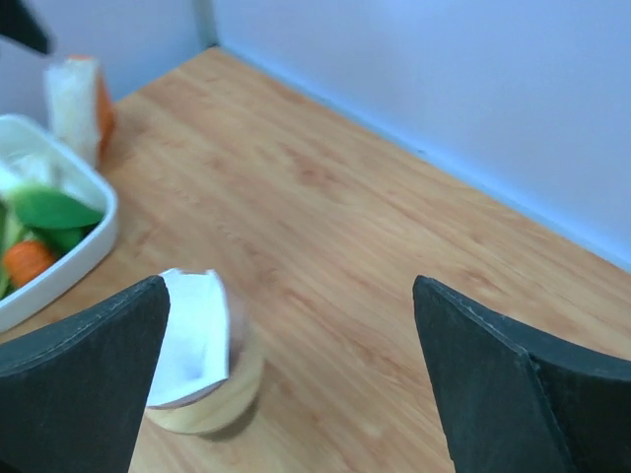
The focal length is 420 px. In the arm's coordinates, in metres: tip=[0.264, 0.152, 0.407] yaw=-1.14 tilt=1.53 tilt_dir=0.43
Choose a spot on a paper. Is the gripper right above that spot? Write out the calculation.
Paper: at (192, 365)
Spot straight below the gripper: (293, 466)
Gap right in the picture ≈ -0.072 m
Gap up in the picture ≈ 0.037 m
Picture right, in the arm's axes = (cos(yaw), sin(yaw)) = (cos(-1.14), sin(-1.14)) = (0.418, -0.909)
Picture up, in the arm's axes = (-sin(yaw), cos(yaw)) = (0.909, 0.418)
Move = gap right × picture right + gap up × picture up = -0.072 × (0.418, -0.909) + 0.037 × (0.909, 0.418) = (0.004, 0.081) m
Target = tip + move = (0.264, 0.152) + (0.004, 0.081) = (0.268, 0.233) m
Distance to move = √(0.004² + 0.081²) = 0.081 m
Lined up (within 0.02 m)? 0.081 ≥ 0.02, so no
